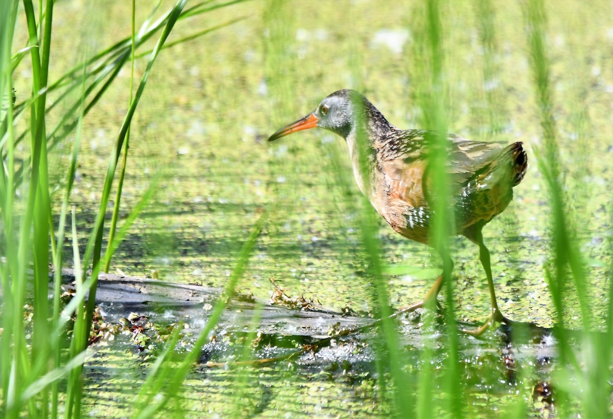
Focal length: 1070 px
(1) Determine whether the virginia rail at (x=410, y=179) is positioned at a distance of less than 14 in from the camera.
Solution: nope
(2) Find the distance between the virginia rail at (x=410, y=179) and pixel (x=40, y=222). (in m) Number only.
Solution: 0.324
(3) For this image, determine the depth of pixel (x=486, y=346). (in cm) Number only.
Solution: 75.4
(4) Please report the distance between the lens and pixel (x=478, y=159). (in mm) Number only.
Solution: 756
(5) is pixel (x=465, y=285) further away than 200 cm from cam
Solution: nope
